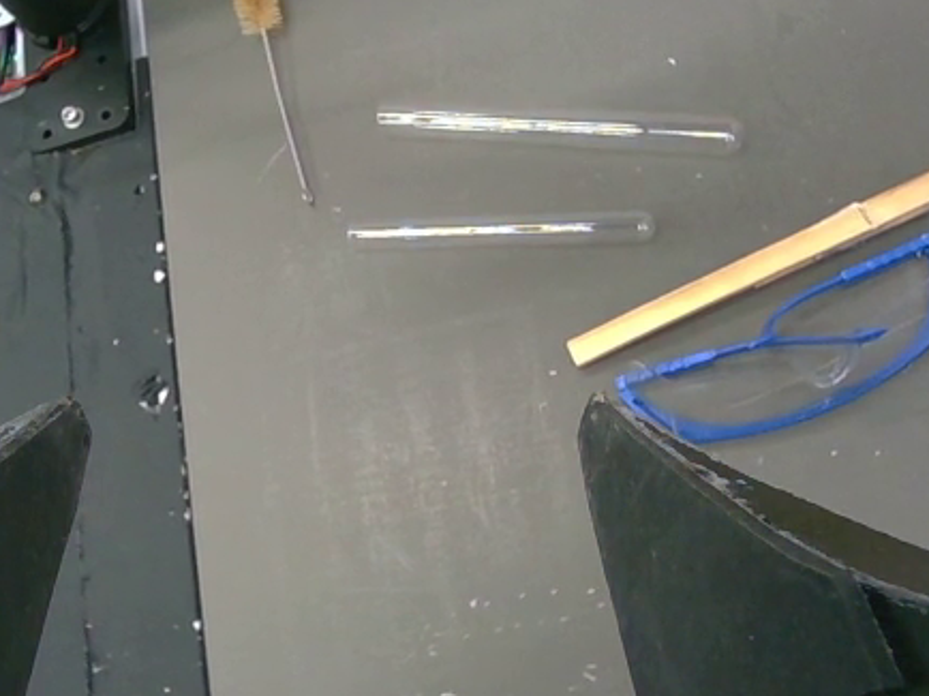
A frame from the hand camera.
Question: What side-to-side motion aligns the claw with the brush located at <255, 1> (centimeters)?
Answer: 5.1 centimeters left, more or less.

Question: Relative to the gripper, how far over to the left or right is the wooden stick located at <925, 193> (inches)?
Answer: Close to 9.8 inches right.

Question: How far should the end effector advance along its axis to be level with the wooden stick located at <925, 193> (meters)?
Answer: Something like 0.184 meters.

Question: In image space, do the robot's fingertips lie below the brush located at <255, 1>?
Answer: Yes.

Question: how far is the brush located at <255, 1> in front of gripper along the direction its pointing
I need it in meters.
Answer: About 0.366 meters along the axis.

